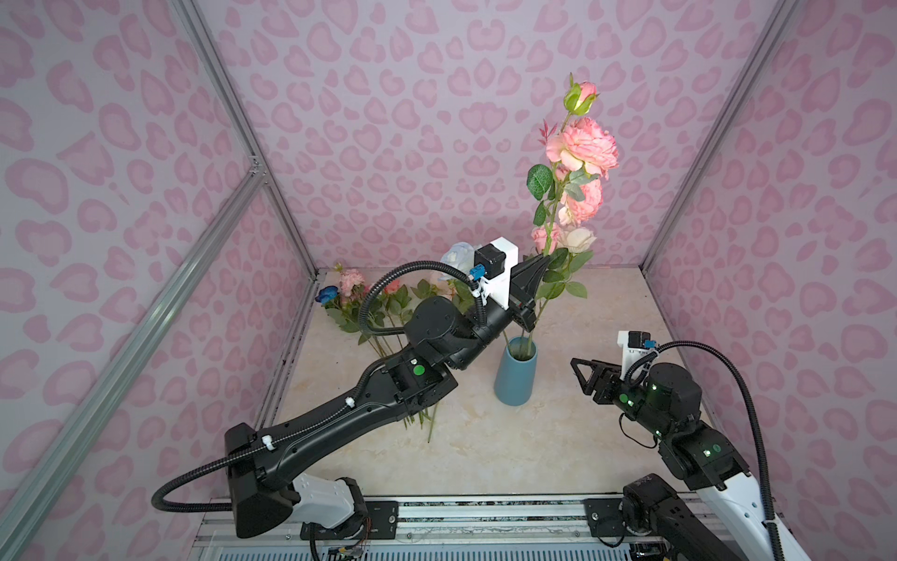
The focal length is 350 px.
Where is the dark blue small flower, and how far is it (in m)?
(328, 294), 1.070 m
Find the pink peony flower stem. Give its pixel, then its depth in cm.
(350, 278), 104.6 cm
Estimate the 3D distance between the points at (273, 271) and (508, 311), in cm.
84.8
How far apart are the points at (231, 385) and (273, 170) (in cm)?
58.3
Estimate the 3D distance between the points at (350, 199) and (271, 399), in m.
0.621
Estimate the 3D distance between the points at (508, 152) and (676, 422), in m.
0.753
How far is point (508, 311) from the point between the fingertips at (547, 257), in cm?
10.6
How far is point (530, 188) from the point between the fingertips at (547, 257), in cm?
13.3
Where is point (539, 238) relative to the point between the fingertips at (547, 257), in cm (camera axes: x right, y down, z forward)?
2.2, -5.4, 15.2
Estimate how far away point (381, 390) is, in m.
0.454
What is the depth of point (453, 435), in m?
0.870
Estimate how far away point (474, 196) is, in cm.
106.1
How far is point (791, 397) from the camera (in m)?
0.735
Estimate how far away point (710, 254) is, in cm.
96.7
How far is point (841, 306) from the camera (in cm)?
64.1
